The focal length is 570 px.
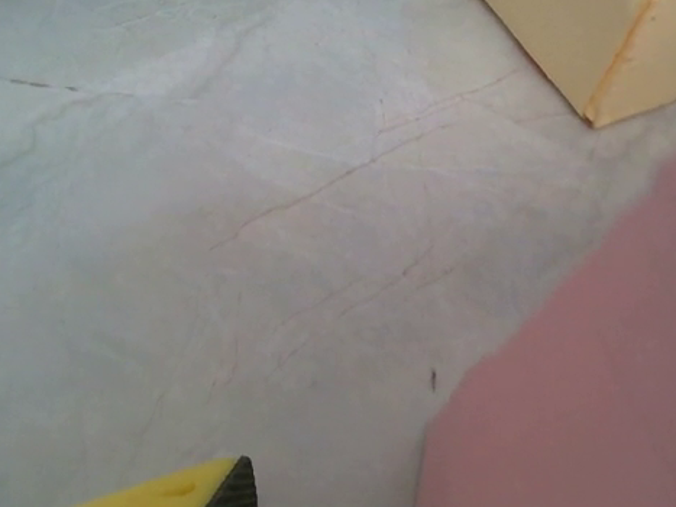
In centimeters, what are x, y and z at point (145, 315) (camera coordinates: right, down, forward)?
(-4.1, 1.3, 12.2)

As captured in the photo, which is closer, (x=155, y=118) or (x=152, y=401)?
(x=152, y=401)

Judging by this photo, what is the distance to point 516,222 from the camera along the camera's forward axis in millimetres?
141

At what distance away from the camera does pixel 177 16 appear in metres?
0.175

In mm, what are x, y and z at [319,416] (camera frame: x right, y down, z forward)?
(-4, 32, 112)

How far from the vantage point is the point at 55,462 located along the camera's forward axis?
4.16 inches

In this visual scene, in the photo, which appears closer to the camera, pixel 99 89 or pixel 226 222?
pixel 226 222

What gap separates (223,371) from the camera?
0.116 metres

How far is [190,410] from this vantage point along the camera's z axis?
0.112 meters

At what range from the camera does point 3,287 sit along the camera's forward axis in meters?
0.124

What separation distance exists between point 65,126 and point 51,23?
0.136 feet

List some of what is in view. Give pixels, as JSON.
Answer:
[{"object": "pink panel", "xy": [670, 403]}]

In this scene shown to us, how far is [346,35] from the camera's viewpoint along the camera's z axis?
175 mm

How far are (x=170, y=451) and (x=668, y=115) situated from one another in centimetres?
16.3

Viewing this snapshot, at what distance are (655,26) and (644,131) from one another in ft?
0.116

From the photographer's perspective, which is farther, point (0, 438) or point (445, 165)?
point (445, 165)

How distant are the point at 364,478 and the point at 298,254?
0.170 feet

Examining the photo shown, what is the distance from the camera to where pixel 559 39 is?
15.8 cm
